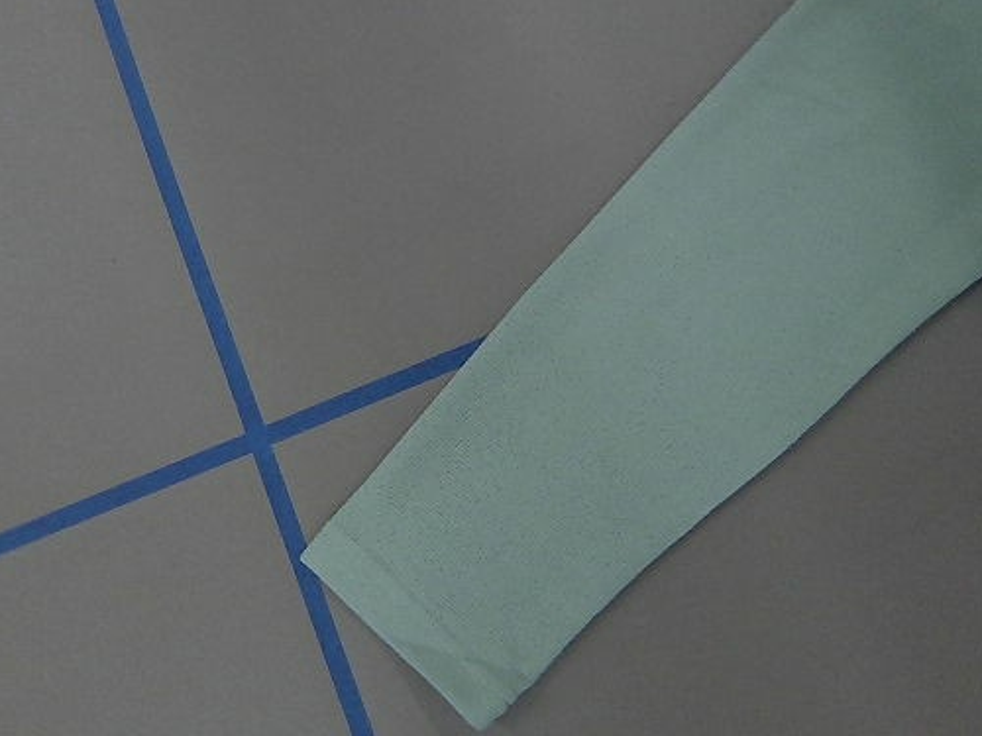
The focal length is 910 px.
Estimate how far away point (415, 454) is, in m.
0.450
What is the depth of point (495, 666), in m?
0.431
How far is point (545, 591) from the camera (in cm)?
43.7
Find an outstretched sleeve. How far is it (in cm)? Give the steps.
Location: (749, 322)
Opposite edges: (653, 153), (887, 354)
Apparent span = √((887 - 653)² + (354 - 153)²) = 308 px
True span ≈ 15.1 cm
Distance = focal length · true span / apparent span = 910 · 15.1 / 308 = 44.6 cm
